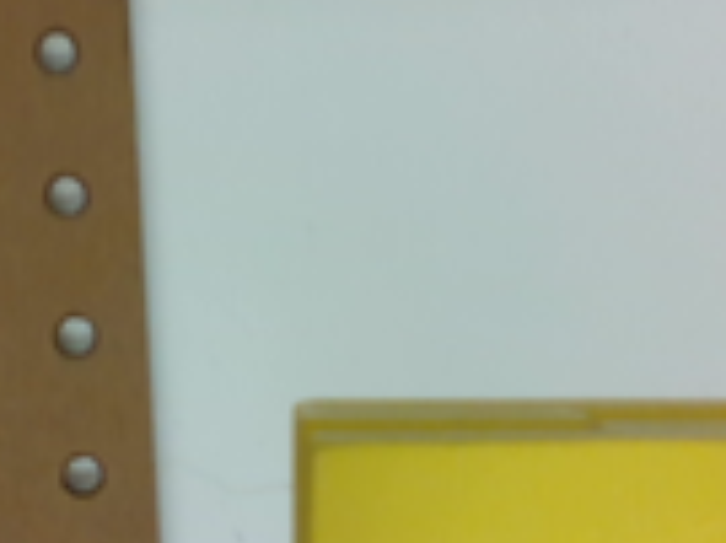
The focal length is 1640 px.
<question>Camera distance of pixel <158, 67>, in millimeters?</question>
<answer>293 millimeters</answer>
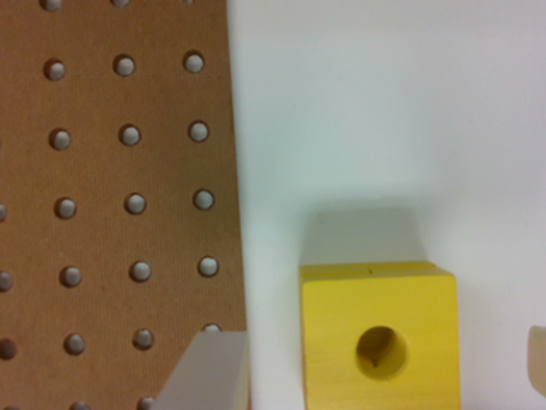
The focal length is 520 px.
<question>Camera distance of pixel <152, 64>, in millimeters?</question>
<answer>193 millimeters</answer>
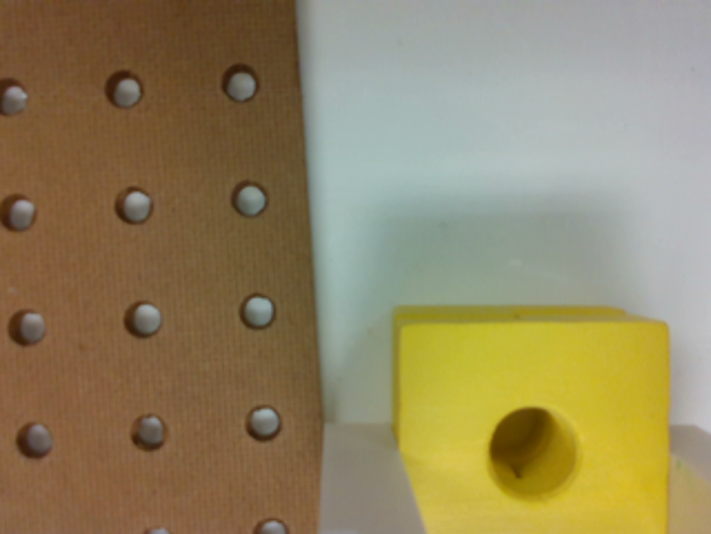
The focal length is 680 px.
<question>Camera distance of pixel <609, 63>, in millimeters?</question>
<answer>154 millimeters</answer>
